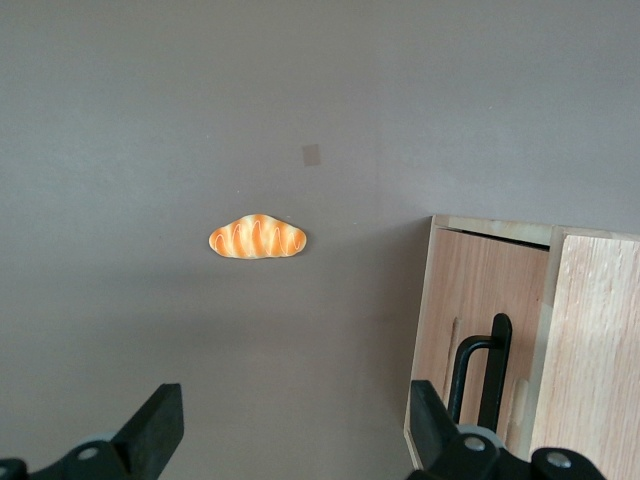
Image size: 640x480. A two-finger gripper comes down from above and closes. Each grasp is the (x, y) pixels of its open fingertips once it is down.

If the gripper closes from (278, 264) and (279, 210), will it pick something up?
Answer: Yes

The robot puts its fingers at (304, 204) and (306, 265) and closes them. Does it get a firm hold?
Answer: No

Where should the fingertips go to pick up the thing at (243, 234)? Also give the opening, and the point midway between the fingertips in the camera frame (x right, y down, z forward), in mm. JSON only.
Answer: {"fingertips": [[258, 207], [260, 263]], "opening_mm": 81, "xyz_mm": [-93, -15, 565]}

